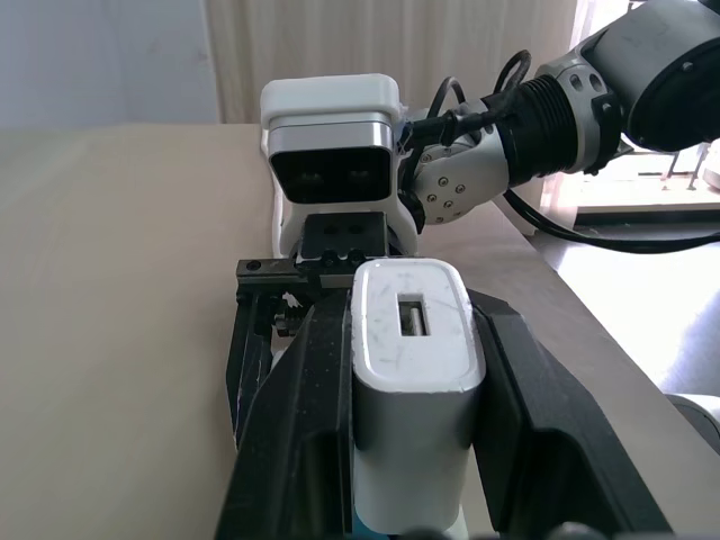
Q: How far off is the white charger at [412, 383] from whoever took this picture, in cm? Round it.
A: 7 centimeters.
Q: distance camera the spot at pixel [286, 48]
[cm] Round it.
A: 102 centimeters.
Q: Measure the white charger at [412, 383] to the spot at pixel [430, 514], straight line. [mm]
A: 36 millimeters.
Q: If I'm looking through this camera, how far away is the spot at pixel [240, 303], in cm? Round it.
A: 18 centimeters.
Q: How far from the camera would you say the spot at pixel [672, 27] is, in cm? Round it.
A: 22 centimeters.
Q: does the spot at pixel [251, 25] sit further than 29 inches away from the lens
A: Yes.
